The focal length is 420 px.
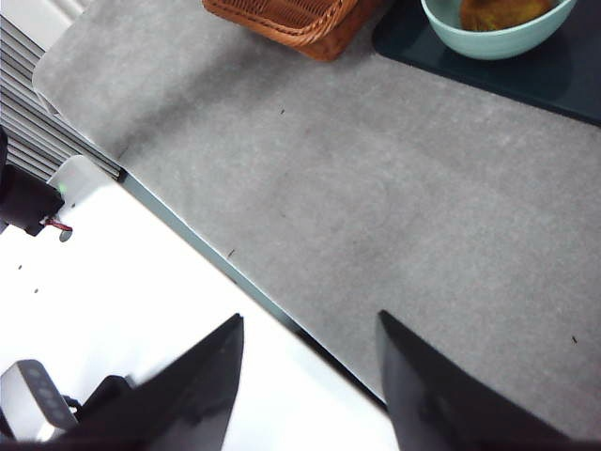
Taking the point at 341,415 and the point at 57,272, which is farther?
the point at 57,272

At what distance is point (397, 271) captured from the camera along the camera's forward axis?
325mm

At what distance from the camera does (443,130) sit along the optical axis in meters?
0.357

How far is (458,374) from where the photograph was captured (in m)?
0.086

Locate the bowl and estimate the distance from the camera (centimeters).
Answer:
[498, 38], 30.9 centimeters

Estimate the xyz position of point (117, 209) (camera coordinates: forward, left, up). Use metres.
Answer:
(0.470, 0.210, 0.016)

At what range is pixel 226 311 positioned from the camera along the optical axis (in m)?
0.368

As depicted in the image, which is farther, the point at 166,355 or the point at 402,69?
the point at 402,69

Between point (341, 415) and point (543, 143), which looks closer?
point (341, 415)

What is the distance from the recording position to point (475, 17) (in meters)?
0.343

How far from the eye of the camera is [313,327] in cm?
33.3

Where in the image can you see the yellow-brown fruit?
(493, 12)

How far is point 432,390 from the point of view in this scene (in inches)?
3.14

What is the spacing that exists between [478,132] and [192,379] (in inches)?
12.76

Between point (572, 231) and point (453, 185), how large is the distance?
0.087 m

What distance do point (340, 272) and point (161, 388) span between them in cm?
26.6

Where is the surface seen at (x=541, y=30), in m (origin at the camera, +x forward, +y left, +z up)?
(0.306, -0.168, 0.140)

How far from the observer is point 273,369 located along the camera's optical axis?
333mm
